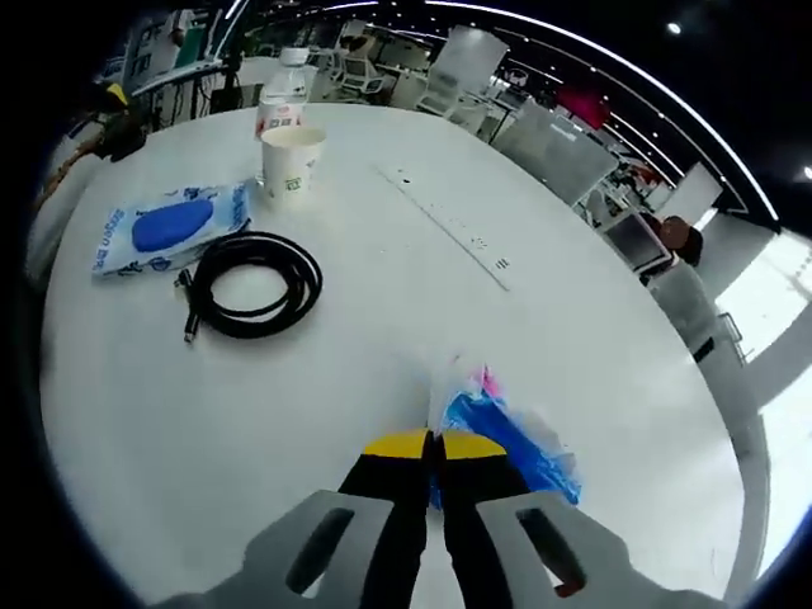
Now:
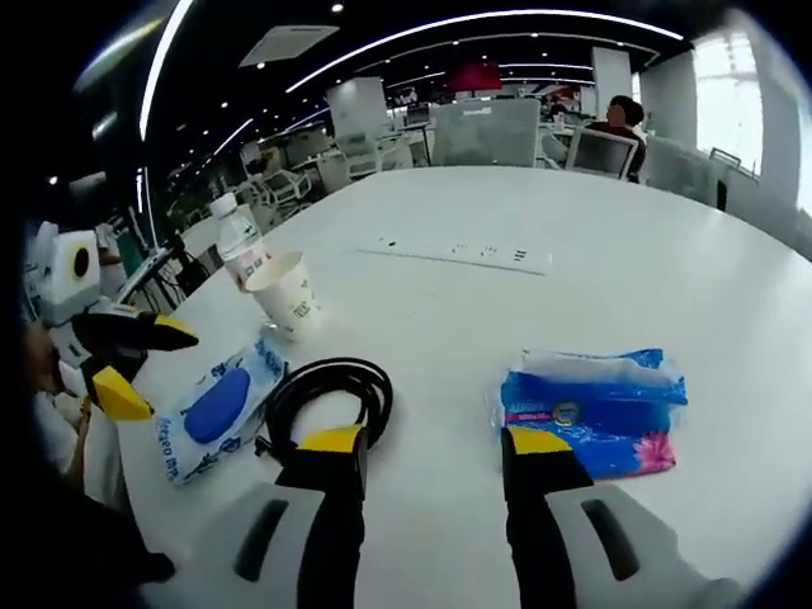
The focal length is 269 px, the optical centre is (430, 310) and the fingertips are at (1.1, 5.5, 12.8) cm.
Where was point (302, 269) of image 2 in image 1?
[317, 150]
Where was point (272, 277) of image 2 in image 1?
[288, 140]
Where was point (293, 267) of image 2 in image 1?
[312, 144]
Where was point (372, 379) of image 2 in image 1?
[308, 278]
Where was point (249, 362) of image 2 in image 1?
[220, 200]
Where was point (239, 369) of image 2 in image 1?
[207, 202]
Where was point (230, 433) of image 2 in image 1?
[165, 253]
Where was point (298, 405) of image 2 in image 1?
[235, 263]
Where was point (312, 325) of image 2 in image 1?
[293, 202]
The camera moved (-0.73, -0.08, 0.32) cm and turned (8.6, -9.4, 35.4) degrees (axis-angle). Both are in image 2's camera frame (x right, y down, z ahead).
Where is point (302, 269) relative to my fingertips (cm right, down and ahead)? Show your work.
Match in image 1: (317, 150)
Lens distortion: too large to triangulate
Depth ≈ 25.5 cm
Right of the camera ≈ -13.3 cm
Down from the camera ≈ -4.2 cm
Offset = (right, down, depth) − fingertips = (-13.3, -4.2, 25.5) − (1.1, 5.5, 12.8) = (-14.4, -9.7, 12.7) cm
Would closing now pinch that exact spot? no
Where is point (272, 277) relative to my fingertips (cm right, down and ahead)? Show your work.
Match in image 1: (288, 140)
Lens distortion: too large to triangulate
Depth ≈ 26.3 cm
Right of the camera ≈ -17.8 cm
Down from the camera ≈ -3.7 cm
Offset = (right, down, depth) − fingertips = (-17.8, -3.7, 26.3) − (1.1, 5.5, 12.8) = (-18.9, -9.2, 13.5) cm
Would closing now pinch that exact spot? no
